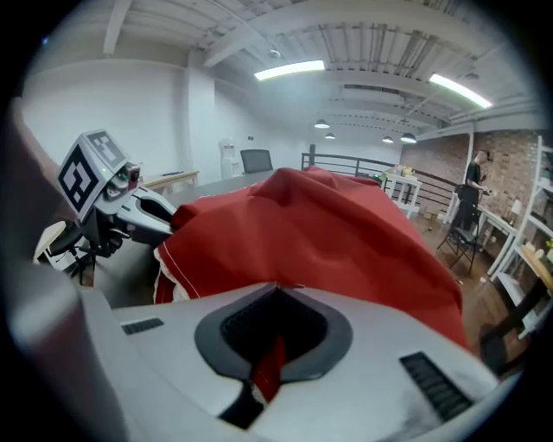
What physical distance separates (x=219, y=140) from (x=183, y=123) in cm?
86.1

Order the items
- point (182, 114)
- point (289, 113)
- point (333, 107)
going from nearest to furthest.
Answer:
point (182, 114) → point (333, 107) → point (289, 113)

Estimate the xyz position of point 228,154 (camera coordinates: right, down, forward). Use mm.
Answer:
(-1003, -1355, 2486)

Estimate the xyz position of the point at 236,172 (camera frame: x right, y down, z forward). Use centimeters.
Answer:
(-87.6, -103.5, 269.4)

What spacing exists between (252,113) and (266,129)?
717 mm

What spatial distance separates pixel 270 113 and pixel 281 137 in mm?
999

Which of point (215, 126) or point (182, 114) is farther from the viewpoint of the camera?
point (215, 126)

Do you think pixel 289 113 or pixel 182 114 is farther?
pixel 289 113

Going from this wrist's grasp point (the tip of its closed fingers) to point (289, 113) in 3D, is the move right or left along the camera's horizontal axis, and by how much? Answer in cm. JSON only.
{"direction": "right", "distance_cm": 51.3}

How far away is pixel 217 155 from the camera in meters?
2.29

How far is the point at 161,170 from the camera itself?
159.6cm

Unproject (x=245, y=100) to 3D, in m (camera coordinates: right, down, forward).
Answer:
(-0.751, -2.913, 2.497)

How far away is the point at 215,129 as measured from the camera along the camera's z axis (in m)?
2.19

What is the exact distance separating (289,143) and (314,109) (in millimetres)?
1597

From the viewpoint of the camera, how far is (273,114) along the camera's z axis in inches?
137.49

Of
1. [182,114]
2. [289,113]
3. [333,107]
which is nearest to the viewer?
[182,114]

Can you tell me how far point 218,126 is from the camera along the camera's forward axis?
221.5 cm

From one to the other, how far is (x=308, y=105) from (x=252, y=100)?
7.161ft

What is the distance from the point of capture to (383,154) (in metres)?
4.85

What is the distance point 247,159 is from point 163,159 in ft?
4.52

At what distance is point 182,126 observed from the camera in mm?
1620

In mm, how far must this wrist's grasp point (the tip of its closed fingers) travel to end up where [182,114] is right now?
2746

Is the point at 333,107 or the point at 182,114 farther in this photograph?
the point at 333,107

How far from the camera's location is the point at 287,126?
4292 mm

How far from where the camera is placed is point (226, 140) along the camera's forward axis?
2367mm

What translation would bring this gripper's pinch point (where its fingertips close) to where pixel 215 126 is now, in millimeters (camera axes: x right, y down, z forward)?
(-1217, -1929, 2058)
